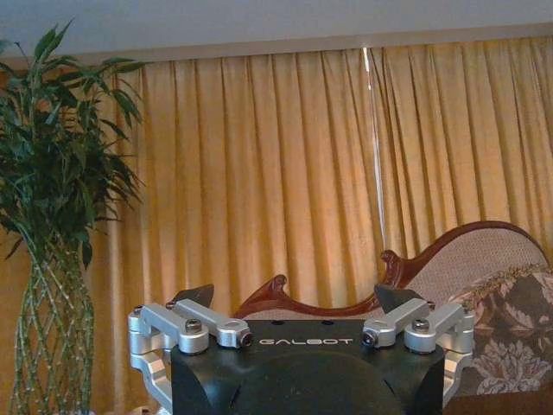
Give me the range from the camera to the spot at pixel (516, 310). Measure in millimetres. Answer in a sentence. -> Looking through the camera, the spot at pixel (516, 310) is about 1384 mm away.
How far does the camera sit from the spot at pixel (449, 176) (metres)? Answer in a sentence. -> Measured from the camera, the spot at pixel (449, 176) is 2.308 m away.
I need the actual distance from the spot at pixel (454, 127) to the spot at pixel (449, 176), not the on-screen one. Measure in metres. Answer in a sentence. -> A string stretched from the spot at pixel (454, 127) to the spot at pixel (449, 176) would measure 0.350 m.
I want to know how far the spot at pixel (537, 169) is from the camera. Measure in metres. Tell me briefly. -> The depth of the spot at pixel (537, 169) is 2.326 m.
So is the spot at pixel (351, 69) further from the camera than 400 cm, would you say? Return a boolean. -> False
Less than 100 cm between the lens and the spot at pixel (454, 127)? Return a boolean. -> False
